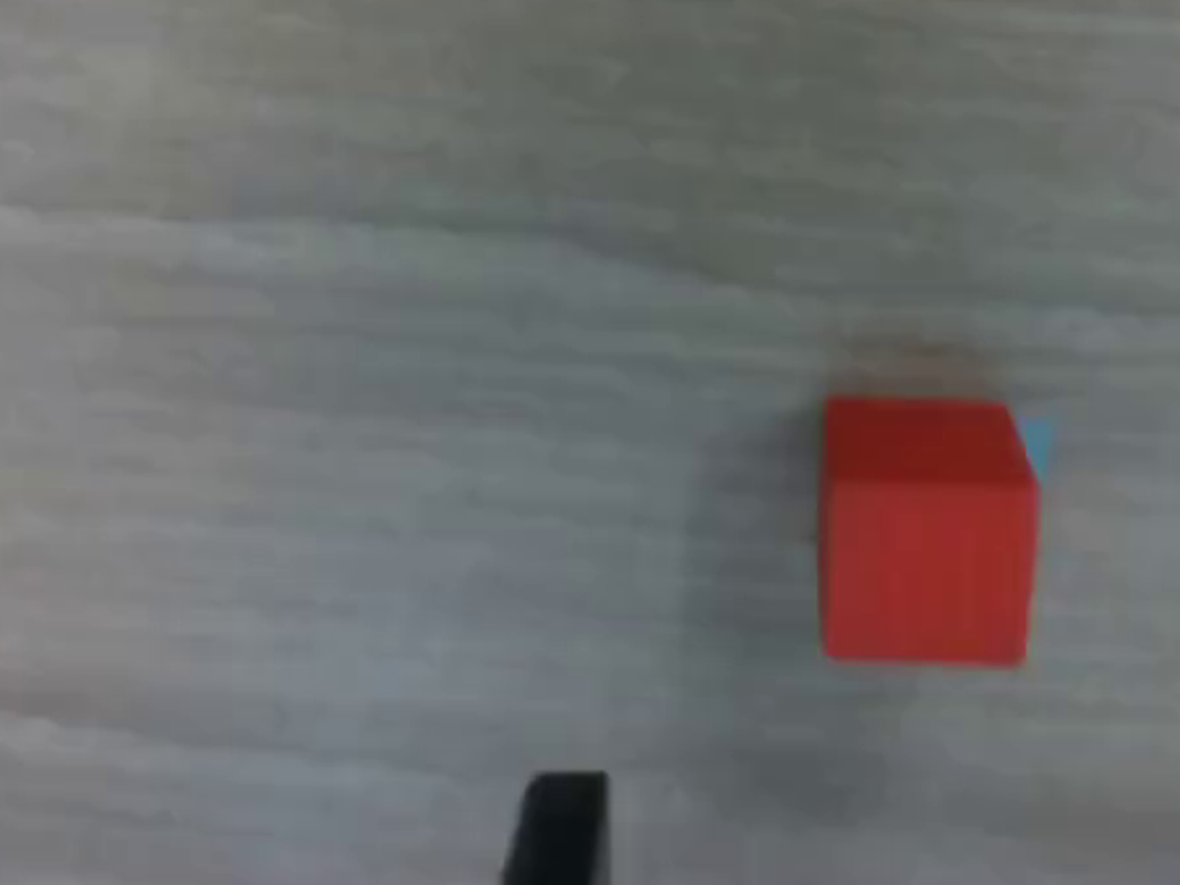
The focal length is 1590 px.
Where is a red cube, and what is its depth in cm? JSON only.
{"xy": [928, 479], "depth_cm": 19.5}
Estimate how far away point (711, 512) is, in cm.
22.5
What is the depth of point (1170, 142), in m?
0.206
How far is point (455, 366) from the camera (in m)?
0.220
